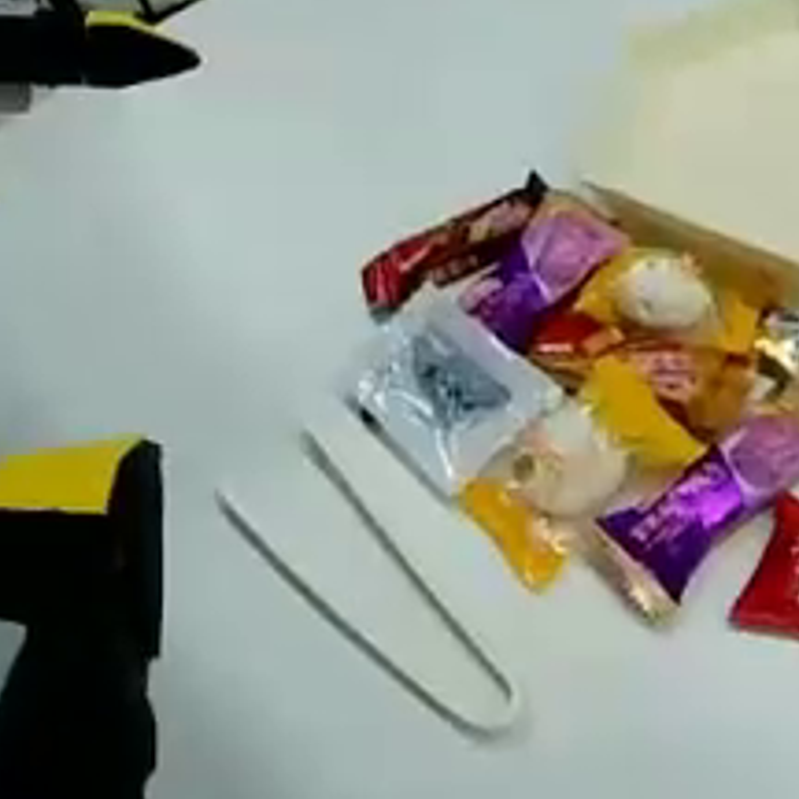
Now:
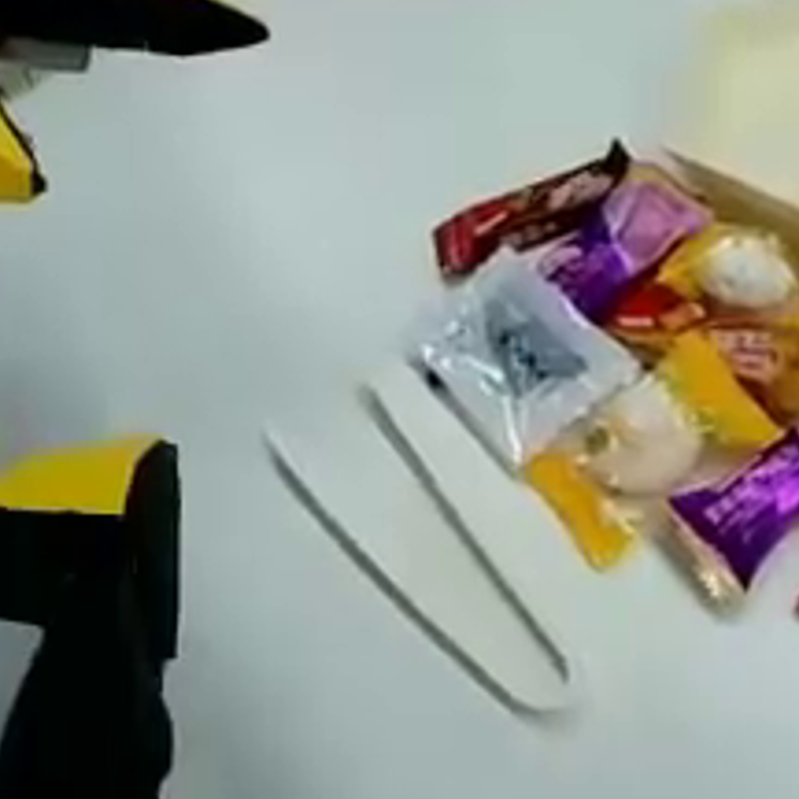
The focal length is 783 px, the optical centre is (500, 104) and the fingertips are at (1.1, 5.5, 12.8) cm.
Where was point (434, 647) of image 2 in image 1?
[381, 673]
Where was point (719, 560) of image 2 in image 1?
[648, 576]
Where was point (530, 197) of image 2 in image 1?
[452, 231]
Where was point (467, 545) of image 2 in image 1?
[407, 574]
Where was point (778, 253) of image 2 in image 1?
[693, 273]
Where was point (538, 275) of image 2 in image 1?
[460, 309]
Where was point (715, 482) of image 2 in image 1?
[640, 501]
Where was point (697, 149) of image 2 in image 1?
[610, 176]
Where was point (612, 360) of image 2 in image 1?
[535, 388]
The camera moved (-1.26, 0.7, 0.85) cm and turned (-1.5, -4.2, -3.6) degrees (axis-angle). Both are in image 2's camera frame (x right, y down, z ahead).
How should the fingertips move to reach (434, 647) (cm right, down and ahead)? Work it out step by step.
Match in image 1: (381, 673)
Lens distortion: too large to triangulate
Depth ≈ 18.9 cm
Right of the camera ≈ -2.0 cm
Down from the camera ≈ 15.9 cm
Offset = (right, down, depth) − fingertips = (-2.0, 15.9, 18.9) − (1.1, 5.5, 12.8) = (-3.1, 10.4, 6.1) cm
Is that point where the fingertips would close? no
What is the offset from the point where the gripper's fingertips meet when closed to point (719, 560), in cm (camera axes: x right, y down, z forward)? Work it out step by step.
Match in image 1: (648, 576)
Lens distortion: too large to triangulate
Depth ≈ 18.5 cm
Right of the camera ≈ 6.1 cm
Down from the camera ≈ 12.7 cm
Offset = (right, down, depth) − fingertips = (6.1, 12.7, 18.5) − (1.1, 5.5, 12.8) = (5.0, 7.2, 5.7) cm
Is that point where the fingertips would close? no
